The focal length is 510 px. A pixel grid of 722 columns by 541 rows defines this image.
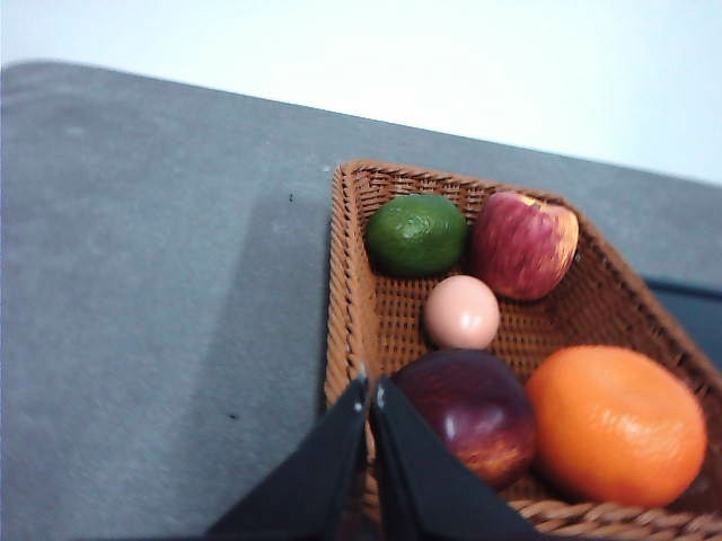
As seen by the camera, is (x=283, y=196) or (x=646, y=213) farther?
(x=646, y=213)

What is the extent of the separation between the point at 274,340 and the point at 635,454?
0.635 ft

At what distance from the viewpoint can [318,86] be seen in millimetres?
689

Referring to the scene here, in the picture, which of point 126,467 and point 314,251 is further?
point 314,251

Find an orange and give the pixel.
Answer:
(615,424)

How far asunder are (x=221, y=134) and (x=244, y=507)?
21.00 inches

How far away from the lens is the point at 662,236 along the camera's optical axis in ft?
1.904

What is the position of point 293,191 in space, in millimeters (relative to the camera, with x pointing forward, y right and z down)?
(478, -76, -74)

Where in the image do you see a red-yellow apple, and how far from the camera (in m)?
(526, 244), 0.335 m

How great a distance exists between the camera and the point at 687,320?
1.390 feet

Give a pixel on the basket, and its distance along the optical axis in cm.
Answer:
[351,293], 24.9 cm

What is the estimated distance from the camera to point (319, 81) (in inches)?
26.99

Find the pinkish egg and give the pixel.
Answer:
(461, 311)

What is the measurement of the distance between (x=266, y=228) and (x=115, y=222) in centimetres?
10.8

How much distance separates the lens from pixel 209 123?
576 millimetres

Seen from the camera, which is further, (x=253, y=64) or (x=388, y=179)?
(x=253, y=64)

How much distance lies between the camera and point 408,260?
34.2 centimetres

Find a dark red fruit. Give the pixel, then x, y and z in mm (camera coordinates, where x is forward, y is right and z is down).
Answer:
(477,411), at (196, 39, 55)

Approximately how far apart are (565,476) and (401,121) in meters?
0.584

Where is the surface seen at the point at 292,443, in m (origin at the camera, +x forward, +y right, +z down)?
(0.248, -0.040, 0.084)

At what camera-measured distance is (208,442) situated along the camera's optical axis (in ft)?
0.784

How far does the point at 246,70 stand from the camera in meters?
0.673
